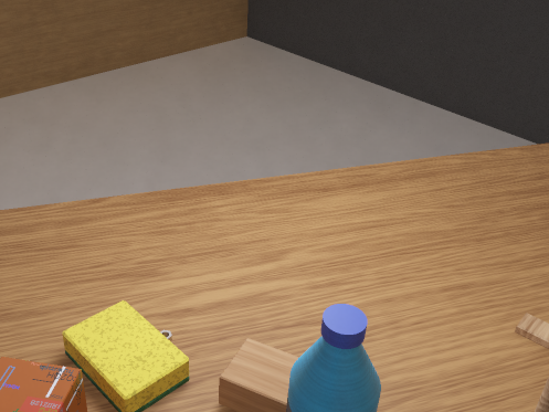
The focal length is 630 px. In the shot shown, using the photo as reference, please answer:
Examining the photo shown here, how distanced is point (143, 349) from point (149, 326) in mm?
32

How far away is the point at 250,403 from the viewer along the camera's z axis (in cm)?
58.0

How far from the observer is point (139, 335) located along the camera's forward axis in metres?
0.628

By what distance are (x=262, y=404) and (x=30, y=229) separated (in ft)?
1.385

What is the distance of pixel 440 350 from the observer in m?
0.679

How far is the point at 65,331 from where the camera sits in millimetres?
625

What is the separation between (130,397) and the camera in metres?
0.566

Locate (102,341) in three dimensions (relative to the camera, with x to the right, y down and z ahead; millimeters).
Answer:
(-169, 133, 617)

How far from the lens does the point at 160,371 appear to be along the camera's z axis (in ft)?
1.936

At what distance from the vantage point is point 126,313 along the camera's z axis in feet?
2.143

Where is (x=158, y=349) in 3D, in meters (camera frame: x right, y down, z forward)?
(-0.113, 0.140, 0.613)

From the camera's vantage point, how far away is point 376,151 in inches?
106.66

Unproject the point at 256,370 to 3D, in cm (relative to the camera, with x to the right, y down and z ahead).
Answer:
(-1.7, 15.4, 58.9)

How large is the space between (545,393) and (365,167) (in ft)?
2.038

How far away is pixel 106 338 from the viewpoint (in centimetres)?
62.1

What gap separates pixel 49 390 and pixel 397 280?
43.1cm

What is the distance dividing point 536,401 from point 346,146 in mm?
2158
